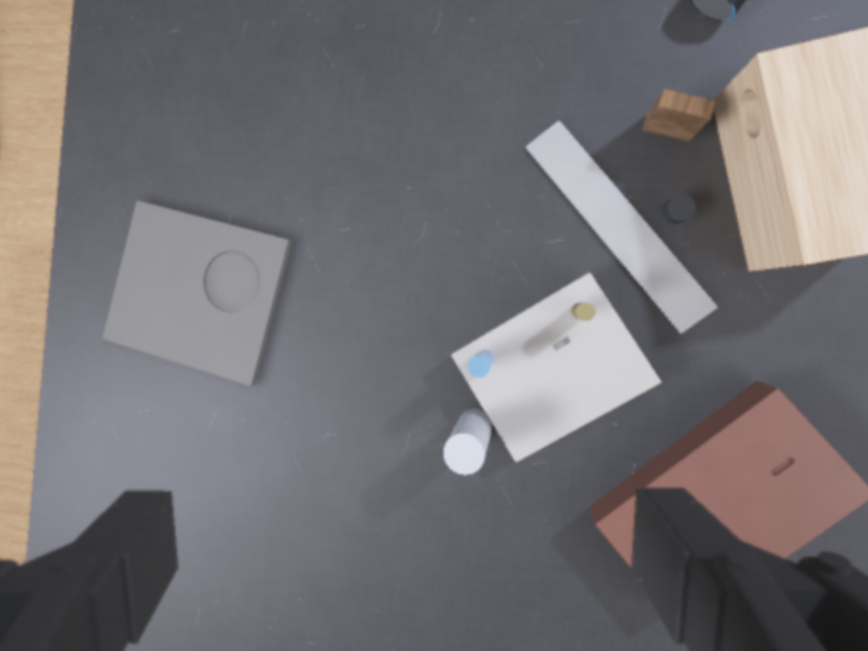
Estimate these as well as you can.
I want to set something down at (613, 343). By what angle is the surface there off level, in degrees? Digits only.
0
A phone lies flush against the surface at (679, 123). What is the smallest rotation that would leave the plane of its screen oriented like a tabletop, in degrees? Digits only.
90
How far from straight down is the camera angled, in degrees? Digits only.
8
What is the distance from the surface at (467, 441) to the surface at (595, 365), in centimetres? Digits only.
11
